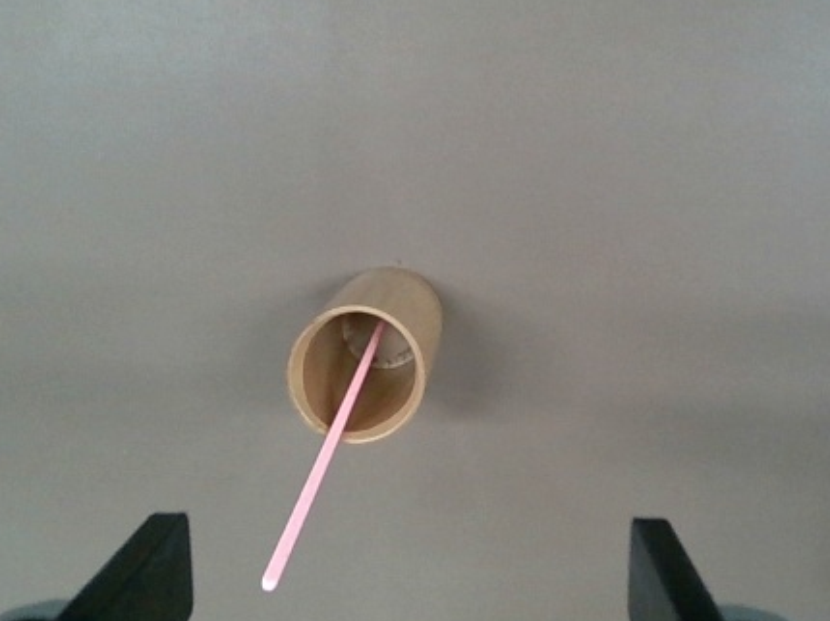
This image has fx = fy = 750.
Prompt: Would you say the end effector should go up or down, in its camera view, to point directly at the pink chopstick at (284, 544)?
Response: down

Prompt: Compared with the jaws, is the pink chopstick at (284, 544) on the left or the right?
Response: left

Prompt: Teleop check — nudging the hand 10 cm forward, would it still be short of the pink chopstick at (284, 544)?
Response: yes

